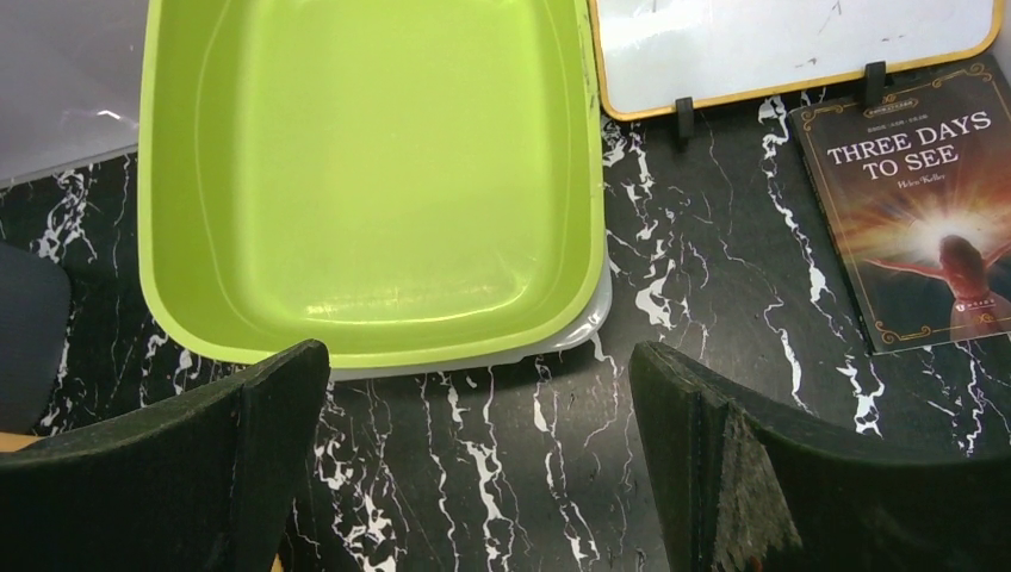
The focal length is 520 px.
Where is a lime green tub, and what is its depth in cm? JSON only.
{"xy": [370, 184], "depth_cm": 39.5}
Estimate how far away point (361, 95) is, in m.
0.407
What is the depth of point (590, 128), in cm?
32.3
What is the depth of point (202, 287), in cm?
33.4
